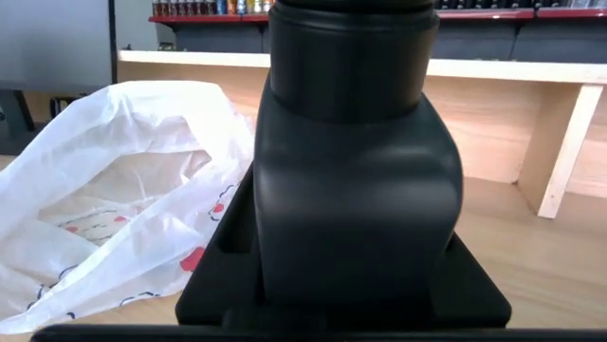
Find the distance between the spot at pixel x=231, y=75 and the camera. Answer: 59.4 cm
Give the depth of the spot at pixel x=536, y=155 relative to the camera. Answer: 41.8 cm
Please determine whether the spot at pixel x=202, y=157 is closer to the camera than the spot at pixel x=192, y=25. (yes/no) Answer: Yes
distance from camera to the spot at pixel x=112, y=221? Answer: 36.0 cm
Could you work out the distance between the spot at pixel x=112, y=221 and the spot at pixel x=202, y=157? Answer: 15.5 cm
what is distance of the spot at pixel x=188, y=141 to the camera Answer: 46.5 cm
